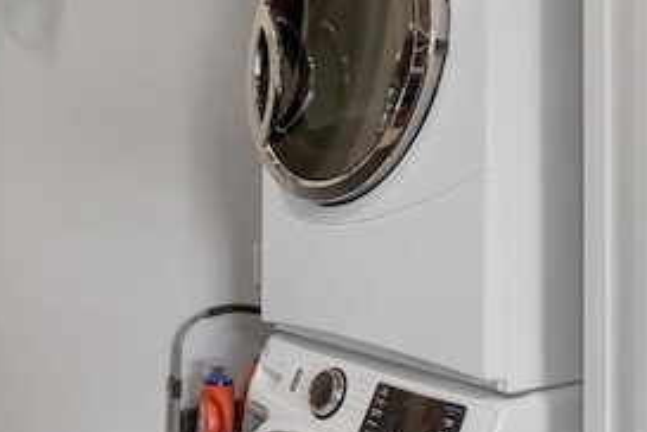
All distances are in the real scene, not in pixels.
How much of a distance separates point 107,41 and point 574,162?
1.33 metres

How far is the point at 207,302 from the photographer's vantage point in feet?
6.27

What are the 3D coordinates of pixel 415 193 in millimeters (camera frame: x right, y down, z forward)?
(139, -33, 949)

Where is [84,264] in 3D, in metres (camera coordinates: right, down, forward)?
(-0.67, 0.14, 1.71)

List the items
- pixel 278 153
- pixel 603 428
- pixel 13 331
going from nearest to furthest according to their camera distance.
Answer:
pixel 603 428 → pixel 278 153 → pixel 13 331

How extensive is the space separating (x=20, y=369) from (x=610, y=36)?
1.55 m

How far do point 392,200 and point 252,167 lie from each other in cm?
107

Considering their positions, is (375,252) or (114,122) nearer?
(375,252)

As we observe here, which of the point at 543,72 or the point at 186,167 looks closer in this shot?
the point at 543,72

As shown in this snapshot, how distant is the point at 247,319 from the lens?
77.6 inches

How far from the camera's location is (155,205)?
182 cm

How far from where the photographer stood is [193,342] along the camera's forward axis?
1851 mm

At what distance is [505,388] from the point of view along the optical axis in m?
0.87

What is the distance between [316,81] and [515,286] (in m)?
0.54

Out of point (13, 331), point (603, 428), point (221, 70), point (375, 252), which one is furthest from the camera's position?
point (221, 70)

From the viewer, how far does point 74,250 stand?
1.70m

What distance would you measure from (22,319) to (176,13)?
3.21 ft

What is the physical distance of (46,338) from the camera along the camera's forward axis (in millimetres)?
1649

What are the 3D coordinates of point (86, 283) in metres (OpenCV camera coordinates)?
(-0.66, 0.19, 1.71)

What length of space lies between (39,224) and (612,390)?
4.68 ft

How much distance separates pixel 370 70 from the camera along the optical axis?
41.1 inches

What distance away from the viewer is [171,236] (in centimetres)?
185

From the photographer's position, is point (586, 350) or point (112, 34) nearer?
point (586, 350)
